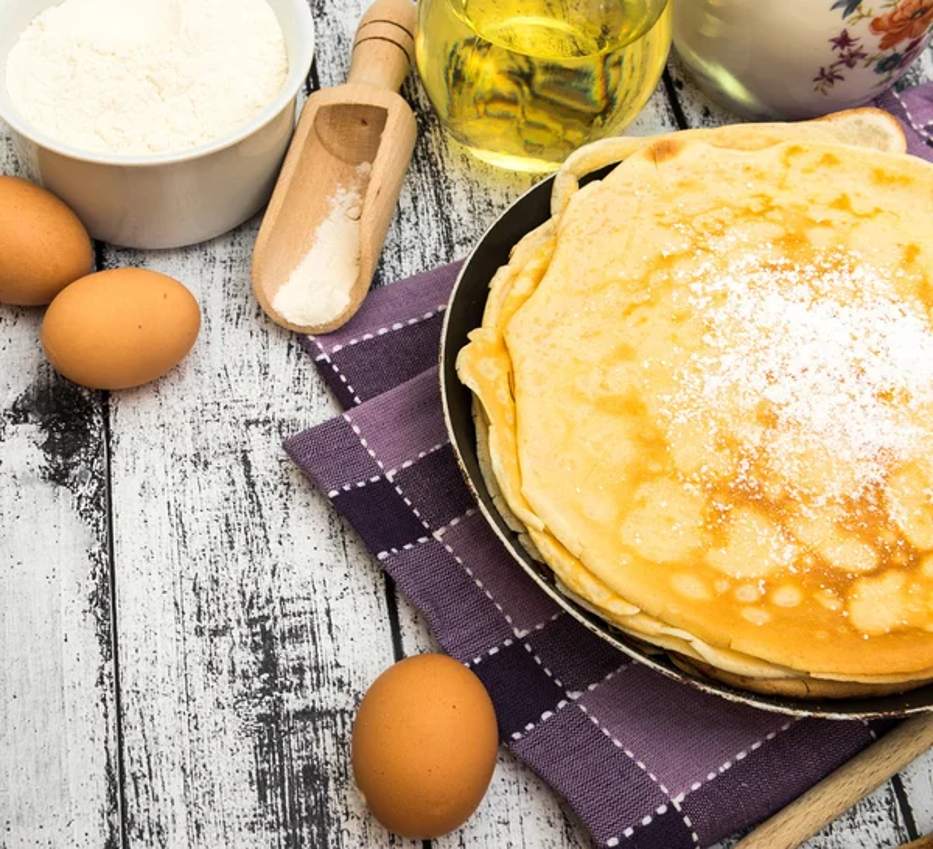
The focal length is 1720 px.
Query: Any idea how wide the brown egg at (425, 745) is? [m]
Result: 0.04
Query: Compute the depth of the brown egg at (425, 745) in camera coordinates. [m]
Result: 0.52
